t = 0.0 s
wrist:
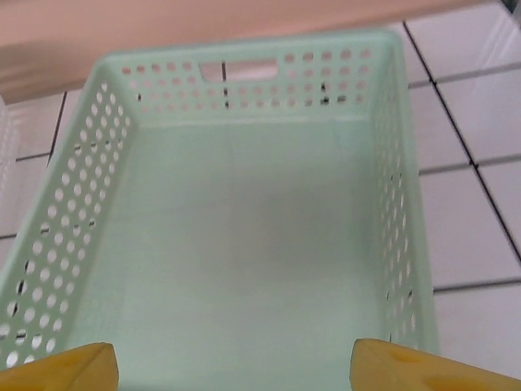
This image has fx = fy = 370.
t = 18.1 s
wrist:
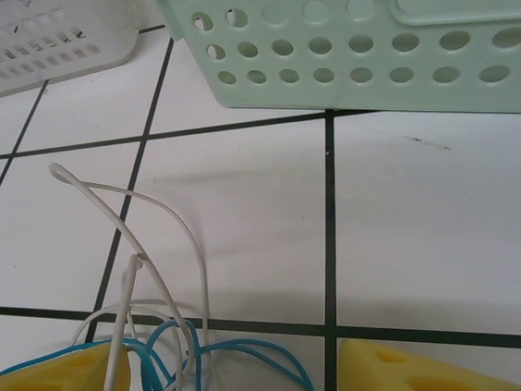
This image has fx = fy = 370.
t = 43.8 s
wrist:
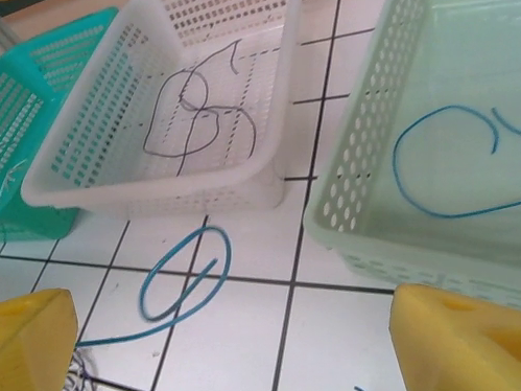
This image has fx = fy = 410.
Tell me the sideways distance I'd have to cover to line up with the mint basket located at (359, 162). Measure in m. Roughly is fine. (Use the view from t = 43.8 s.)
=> Right: 0.10 m
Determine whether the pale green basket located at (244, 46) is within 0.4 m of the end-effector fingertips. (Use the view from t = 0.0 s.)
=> Yes
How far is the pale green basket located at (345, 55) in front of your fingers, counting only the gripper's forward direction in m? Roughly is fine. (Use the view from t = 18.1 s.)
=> Approximately 0.08 m
